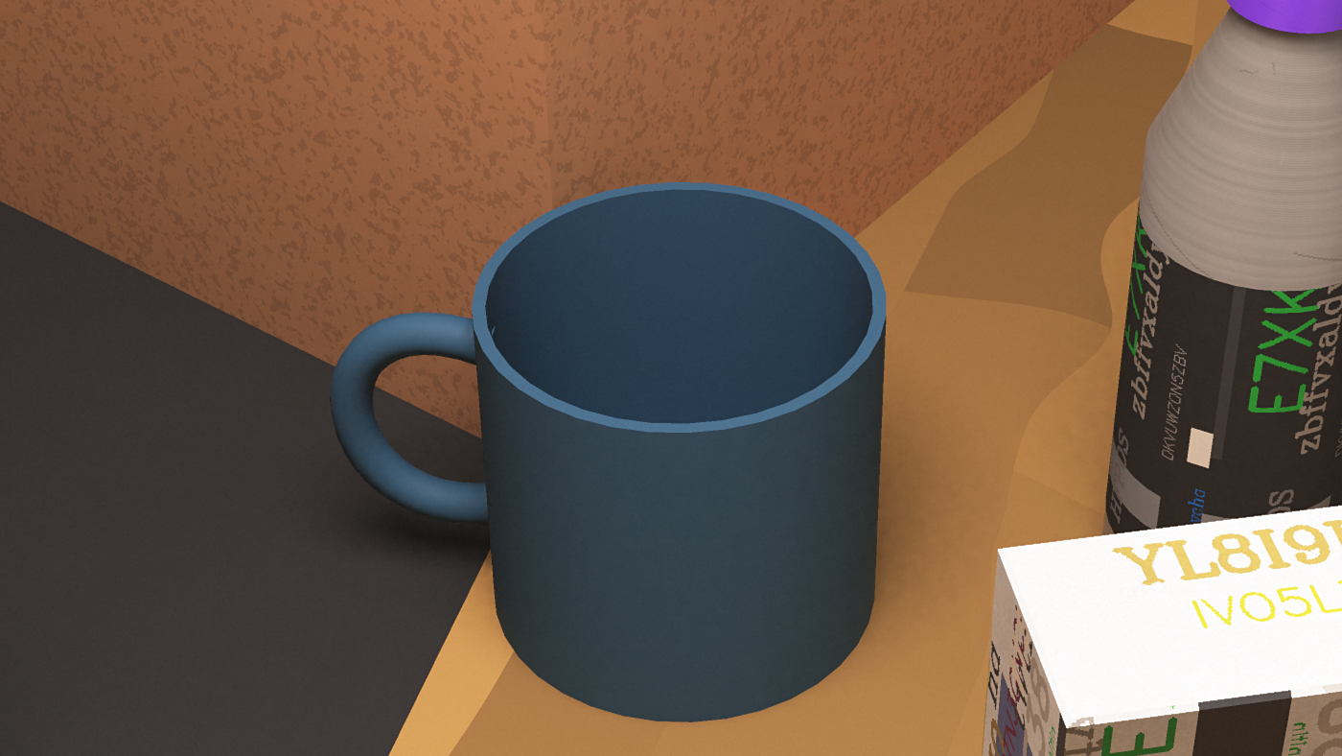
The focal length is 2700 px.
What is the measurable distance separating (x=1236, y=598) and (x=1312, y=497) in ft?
0.748

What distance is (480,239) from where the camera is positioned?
2.128 ft

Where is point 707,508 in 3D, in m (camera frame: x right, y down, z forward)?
(0.008, 0.028, 0.572)

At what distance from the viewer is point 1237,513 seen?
60.7 centimetres

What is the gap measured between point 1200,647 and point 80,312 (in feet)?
1.410

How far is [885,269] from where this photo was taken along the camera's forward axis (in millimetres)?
746

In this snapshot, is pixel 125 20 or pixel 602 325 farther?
pixel 125 20

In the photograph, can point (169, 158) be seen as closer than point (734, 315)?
No

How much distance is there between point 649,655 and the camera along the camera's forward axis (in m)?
0.600

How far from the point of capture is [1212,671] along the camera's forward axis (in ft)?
1.240

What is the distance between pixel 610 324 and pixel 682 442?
3.65 inches

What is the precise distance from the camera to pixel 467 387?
2.242ft

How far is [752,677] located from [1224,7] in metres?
0.344

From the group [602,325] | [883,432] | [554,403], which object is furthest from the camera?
[883,432]

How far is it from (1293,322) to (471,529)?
8.23 inches

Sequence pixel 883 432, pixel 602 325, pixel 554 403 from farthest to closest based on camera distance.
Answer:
pixel 883 432
pixel 602 325
pixel 554 403

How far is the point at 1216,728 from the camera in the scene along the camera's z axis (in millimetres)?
376

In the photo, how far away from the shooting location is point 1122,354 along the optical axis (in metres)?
0.614

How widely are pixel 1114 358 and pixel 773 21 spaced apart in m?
0.130

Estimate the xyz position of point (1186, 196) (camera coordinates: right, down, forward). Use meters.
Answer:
(0.108, -0.038, 0.565)

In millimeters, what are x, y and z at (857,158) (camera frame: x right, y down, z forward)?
(51, -60, 741)

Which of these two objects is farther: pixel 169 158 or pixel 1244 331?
pixel 169 158

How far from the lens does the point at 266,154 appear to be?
685 mm
